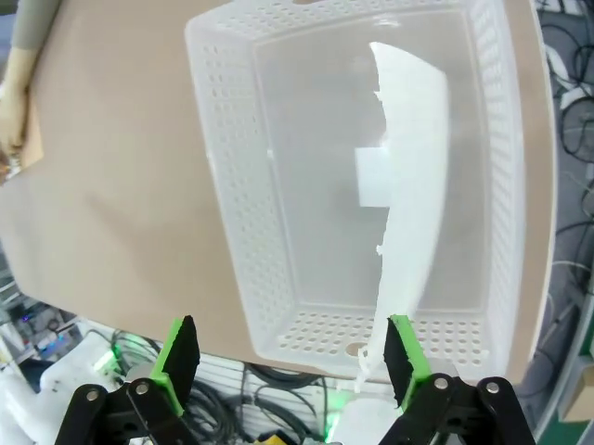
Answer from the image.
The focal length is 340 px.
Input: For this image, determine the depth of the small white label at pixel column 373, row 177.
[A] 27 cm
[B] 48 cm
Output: [A]
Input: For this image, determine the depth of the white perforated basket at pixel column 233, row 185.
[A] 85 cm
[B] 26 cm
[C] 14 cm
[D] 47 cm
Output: [B]
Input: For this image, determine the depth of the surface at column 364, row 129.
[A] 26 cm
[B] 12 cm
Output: [A]
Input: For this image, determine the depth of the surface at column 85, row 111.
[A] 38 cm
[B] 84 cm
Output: [A]
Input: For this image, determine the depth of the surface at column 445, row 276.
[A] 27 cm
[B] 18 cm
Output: [A]
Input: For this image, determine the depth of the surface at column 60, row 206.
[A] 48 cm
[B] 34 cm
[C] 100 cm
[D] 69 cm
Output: [A]
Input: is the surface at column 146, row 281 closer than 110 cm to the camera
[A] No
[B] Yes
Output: [B]
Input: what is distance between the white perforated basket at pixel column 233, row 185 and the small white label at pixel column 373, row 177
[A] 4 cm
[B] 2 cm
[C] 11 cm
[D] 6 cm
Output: [C]
